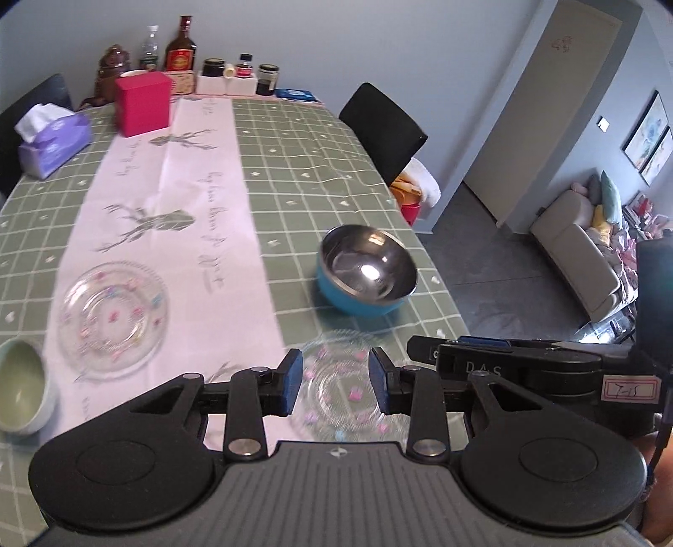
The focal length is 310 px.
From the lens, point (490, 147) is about 2381 millimetres away.
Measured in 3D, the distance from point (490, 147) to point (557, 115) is 754 millimetres.
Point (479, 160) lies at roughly 2522 millimetres from the camera.
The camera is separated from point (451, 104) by 1171 millimetres.
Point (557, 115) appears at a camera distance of 1691 millimetres.
